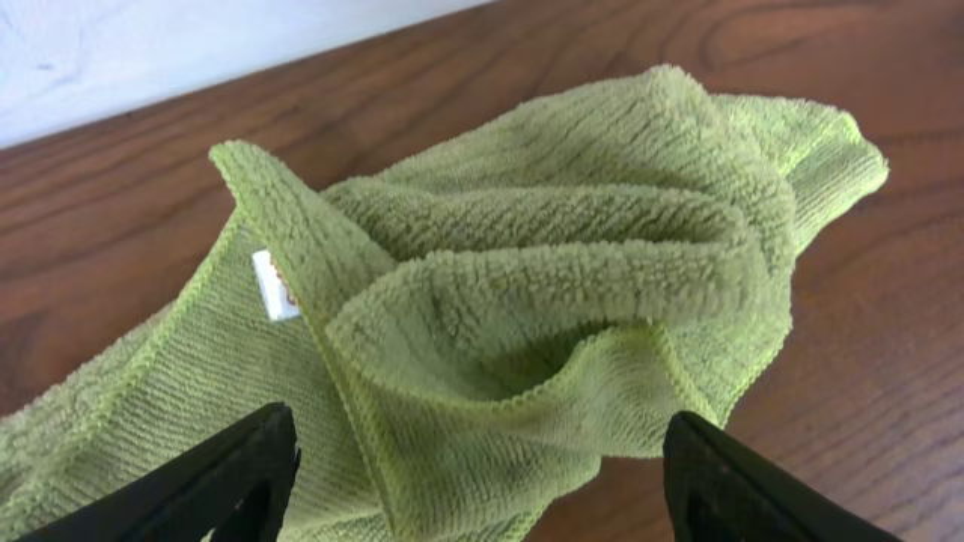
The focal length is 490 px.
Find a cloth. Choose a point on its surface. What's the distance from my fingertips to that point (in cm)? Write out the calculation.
Where the fingertips would meet: at (476, 448), depth ≈ 9.5 cm
Cloth: at (536, 279), depth ≈ 11.4 cm
Ahead = object depth − fingertip depth = 11.4 − 9.5 = 1.9 cm
Right of the fingertips ≈ 1.4 cm
Down from the fingertips ≈ -3.2 cm
Total distance = √(ahead² + right² + down²) = √(1.9² + 1.4² + (-3.2)²) = 4.0 cm
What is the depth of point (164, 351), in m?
0.13
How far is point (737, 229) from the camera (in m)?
0.11
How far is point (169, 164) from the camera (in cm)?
17.1
